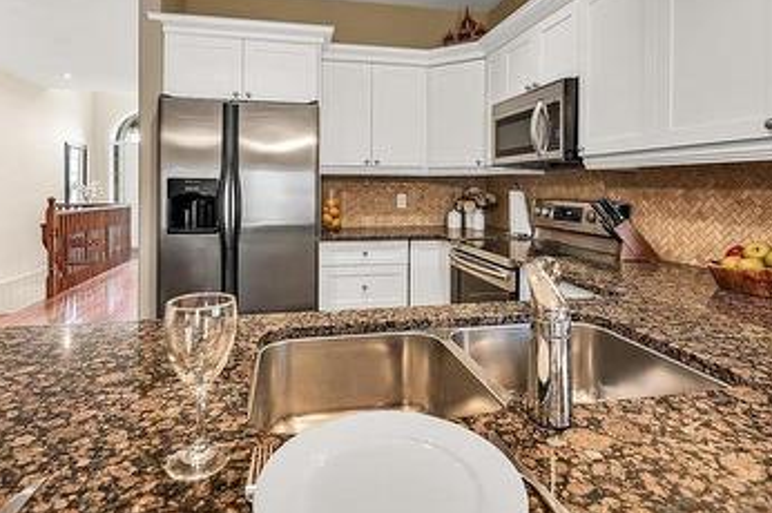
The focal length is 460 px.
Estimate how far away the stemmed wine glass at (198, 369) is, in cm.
60.2
